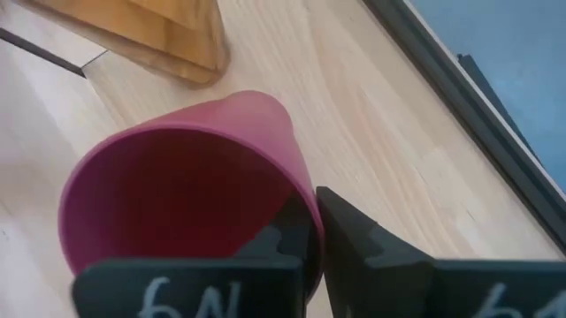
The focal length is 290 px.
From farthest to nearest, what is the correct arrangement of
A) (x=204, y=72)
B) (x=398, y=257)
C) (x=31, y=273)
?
(x=31, y=273) → (x=204, y=72) → (x=398, y=257)

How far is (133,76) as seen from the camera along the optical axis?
0.249 metres

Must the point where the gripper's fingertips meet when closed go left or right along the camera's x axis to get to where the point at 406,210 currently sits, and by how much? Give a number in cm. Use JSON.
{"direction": "right", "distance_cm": 9.1}

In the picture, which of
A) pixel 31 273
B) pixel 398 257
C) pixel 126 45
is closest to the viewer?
pixel 398 257

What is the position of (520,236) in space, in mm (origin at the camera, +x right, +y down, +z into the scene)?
(223, 73, 265)

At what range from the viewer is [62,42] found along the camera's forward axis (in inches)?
11.89

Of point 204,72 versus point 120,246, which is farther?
point 204,72

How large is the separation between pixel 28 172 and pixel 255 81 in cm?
25.6

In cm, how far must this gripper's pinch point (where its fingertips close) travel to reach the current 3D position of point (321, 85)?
16.1

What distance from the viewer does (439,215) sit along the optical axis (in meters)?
0.229

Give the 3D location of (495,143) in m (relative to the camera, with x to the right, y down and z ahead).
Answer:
(0.197, -0.013, 0.262)

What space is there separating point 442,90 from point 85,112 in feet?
1.170

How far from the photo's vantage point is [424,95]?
27.1 centimetres

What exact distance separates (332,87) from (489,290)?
8.86 inches

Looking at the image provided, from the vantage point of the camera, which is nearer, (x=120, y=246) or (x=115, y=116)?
(x=120, y=246)

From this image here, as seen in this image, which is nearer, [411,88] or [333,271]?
[333,271]

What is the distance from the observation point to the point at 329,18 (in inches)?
10.52

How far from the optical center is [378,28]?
0.270 meters

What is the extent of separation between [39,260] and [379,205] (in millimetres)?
334

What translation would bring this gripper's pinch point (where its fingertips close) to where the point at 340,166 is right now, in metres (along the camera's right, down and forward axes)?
(0.038, -0.012, 0.129)

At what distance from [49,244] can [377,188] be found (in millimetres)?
322

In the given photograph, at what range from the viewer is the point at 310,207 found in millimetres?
75

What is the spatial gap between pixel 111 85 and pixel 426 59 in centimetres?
28.6

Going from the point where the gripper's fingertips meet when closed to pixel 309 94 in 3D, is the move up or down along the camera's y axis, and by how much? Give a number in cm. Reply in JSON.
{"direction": "up", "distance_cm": 7.3}

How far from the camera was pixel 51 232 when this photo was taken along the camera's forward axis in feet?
0.945

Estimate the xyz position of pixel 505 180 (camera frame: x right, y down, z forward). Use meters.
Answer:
(0.212, 0.021, 0.269)

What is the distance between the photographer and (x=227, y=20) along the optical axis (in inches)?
9.88
